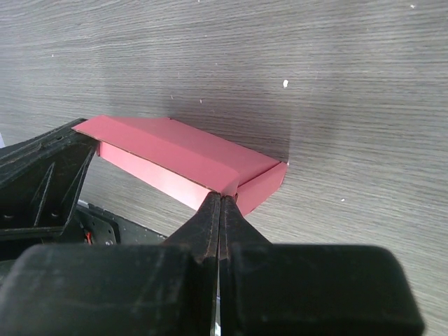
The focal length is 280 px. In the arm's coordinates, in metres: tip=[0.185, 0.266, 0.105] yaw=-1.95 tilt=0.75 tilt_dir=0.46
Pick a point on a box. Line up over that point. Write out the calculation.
Box: pixel (175, 150)
Where the gripper would land: (248, 180)
Gap right in the image ≈ -0.047 m
Gap up in the image ≈ 0.016 m
Image right, in the arm's axes = (cos(yaw), sin(yaw)) = (cos(-1.95), sin(-1.95)) = (-0.370, -0.929)
Image up, in the arm's axes = (-sin(yaw), cos(yaw)) = (0.929, -0.370)
Move = gap right × image right + gap up × image up = -0.047 × (-0.370, -0.929) + 0.016 × (0.929, -0.370) = (0.032, 0.038) m
Target = tip + move = (0.185, 0.266) + (0.032, 0.038) = (0.217, 0.304) m
Distance to move = √(0.032² + 0.038²) = 0.050 m
Already lined up (within 0.02 m)? 0.050 ≥ 0.02, so no
